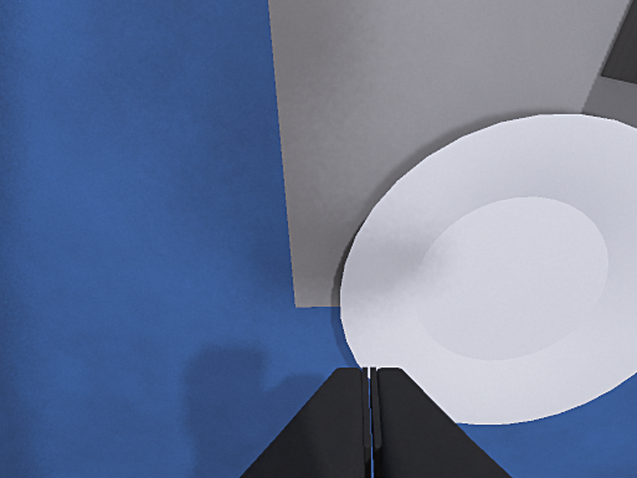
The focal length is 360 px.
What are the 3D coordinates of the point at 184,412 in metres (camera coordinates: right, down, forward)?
(-0.081, 0.106, 0.233)

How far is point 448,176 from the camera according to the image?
14.4 centimetres

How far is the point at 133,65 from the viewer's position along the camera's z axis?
0.482 ft

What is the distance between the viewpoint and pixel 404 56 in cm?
13.8

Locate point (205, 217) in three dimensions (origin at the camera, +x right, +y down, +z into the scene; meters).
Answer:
(-0.052, -0.010, 0.174)

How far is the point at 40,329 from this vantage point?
0.209m

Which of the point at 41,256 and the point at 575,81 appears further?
the point at 41,256

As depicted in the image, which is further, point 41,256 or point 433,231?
point 41,256

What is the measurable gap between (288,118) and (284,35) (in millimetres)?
31

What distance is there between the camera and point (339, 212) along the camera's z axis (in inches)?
6.63

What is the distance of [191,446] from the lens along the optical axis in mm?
246

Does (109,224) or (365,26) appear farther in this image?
(109,224)

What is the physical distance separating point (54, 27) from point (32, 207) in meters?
0.080

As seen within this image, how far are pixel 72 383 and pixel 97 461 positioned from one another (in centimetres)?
7.0

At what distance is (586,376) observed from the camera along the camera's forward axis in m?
0.188

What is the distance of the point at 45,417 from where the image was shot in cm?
24.0

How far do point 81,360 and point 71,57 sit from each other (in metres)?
0.160
